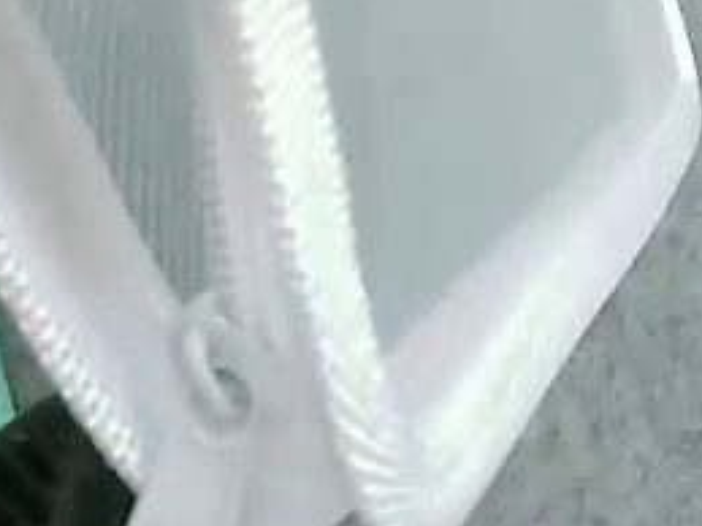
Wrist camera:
Which lies at a shorter distance from the camera: the spot at pixel (166, 361) or the spot at pixel (678, 473)?
Answer:
the spot at pixel (166, 361)
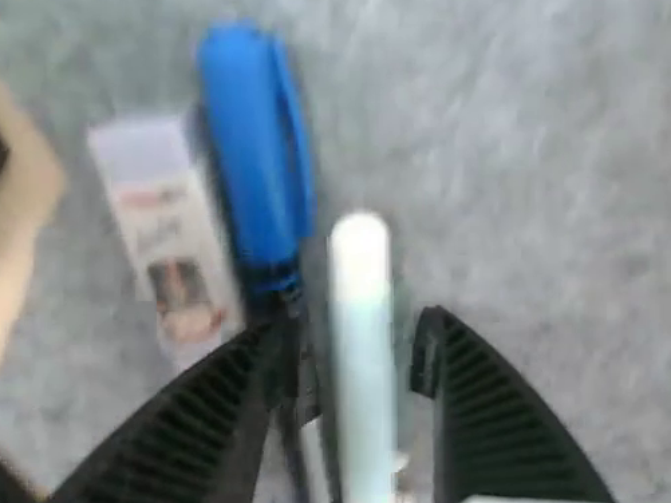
Which lies at a shorter distance from the camera: the spot at pixel (528, 415) or the spot at pixel (580, 430)?
Answer:
the spot at pixel (528, 415)
